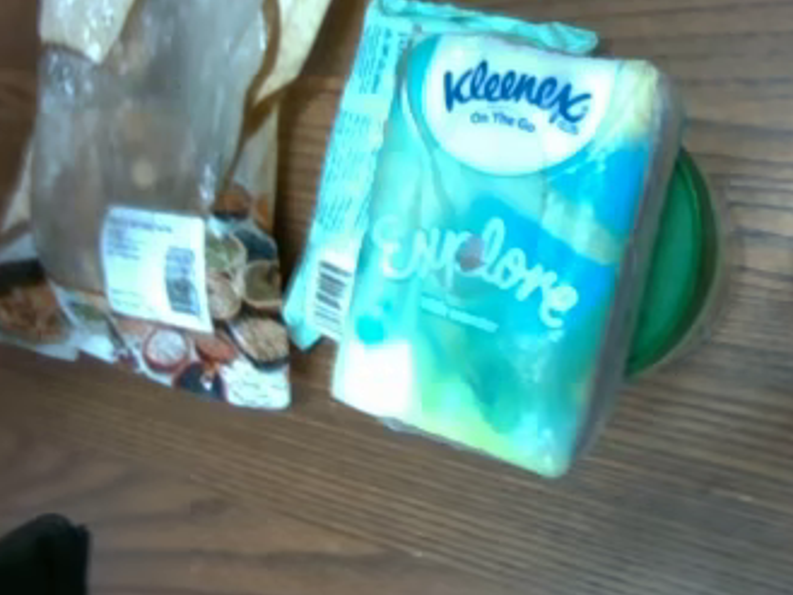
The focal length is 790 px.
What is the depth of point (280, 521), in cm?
28.9
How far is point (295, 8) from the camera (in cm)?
26.3
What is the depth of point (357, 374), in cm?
15.2
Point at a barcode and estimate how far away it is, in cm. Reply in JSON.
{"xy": [179, 256], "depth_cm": 26.3}
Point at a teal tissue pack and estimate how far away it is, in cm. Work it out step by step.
Pixel: (533, 131)
Endpoints: (458, 441), (552, 50)
Span in pixels = sqrt((552 - 458)**2 + (441 - 50)**2) = 402 px
Real span ~ 7.3 cm
Depth = focal length * real span / span in pixels = 790 * 7.3 / 402 = 14.3 cm
